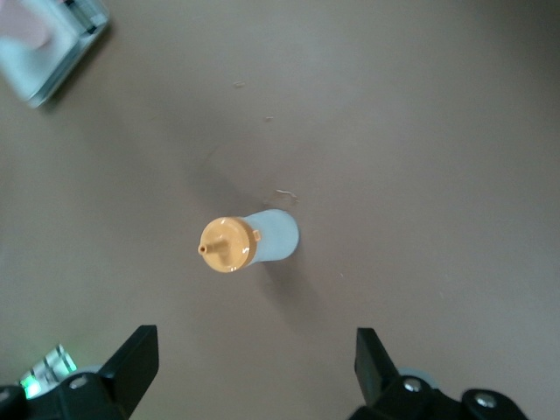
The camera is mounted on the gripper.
How far is the bottle at (275,235) beyond where the jaws currently end, along the gripper axis, in centimetres? Leave out the unit.
22.9
In gripper terms, how much left/right and up/down until the tool tip points at the bottle at (275,235), in centimetres? Leave out the unit. Positive means right and down.
(0.5, -0.5)
